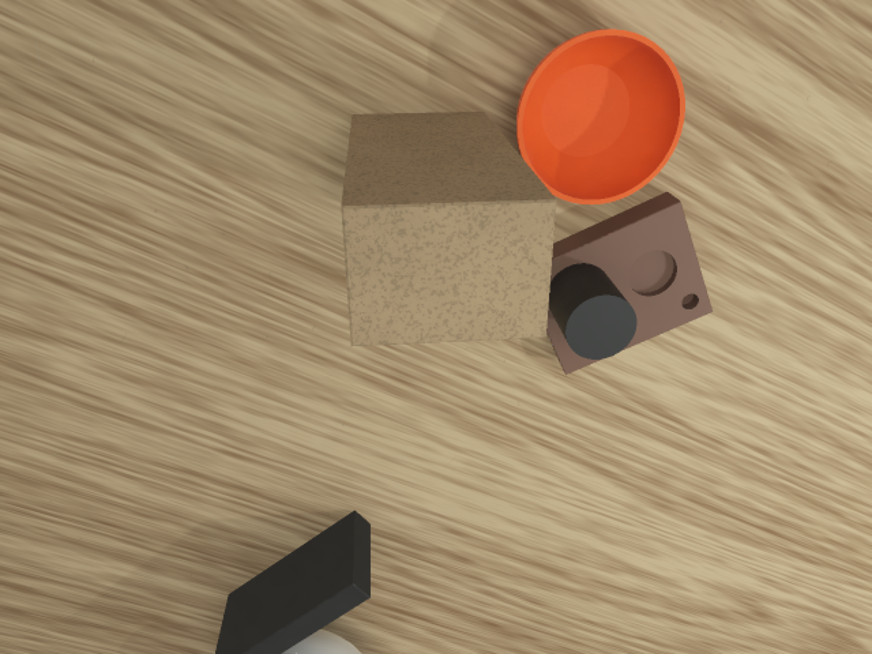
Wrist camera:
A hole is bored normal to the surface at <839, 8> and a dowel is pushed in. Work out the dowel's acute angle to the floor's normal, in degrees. 0°.
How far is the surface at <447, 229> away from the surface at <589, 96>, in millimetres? 180 mm.
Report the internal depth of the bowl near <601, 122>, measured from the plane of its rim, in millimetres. 28 mm.
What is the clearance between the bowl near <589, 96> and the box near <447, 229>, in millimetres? 12 mm.
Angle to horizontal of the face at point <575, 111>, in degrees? 0°.
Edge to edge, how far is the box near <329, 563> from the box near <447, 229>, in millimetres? 219 mm.
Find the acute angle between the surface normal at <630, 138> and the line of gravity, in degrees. 42°.
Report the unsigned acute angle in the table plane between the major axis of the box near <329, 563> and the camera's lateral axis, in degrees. 37°.
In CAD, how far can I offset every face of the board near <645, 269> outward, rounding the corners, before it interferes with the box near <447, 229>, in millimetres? 41 mm.
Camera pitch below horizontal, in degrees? 62°.
